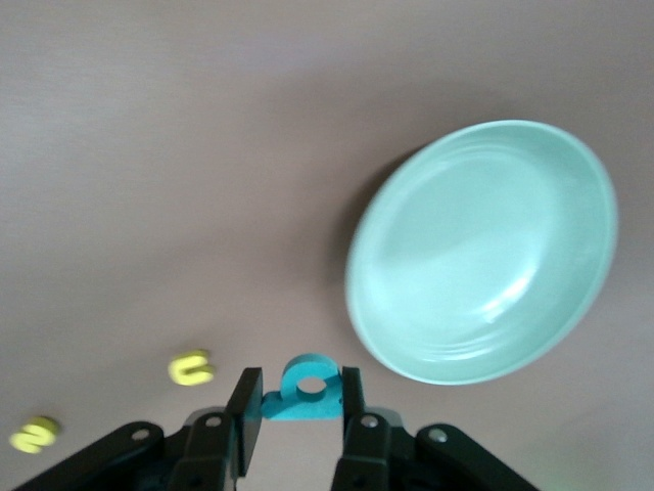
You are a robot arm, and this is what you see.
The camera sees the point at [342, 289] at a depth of 28.7 cm.
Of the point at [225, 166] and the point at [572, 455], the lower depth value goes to the point at [225, 166].
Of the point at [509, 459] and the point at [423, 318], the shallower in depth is the point at [423, 318].
